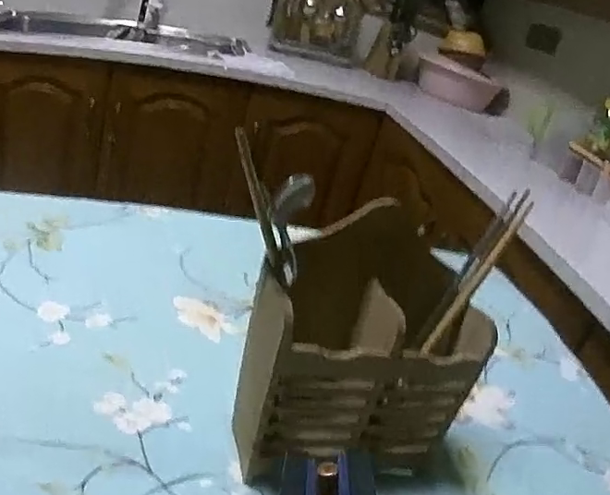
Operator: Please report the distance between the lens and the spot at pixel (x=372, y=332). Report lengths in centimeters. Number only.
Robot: 40.1
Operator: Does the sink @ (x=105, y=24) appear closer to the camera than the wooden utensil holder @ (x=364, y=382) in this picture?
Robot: Nope
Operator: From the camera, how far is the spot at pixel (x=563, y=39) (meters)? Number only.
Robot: 1.727
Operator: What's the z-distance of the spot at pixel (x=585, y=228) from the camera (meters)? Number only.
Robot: 1.034
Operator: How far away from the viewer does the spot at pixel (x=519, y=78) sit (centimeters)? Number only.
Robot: 194.2
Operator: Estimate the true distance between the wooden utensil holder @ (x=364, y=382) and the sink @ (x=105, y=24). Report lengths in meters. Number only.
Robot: 1.682
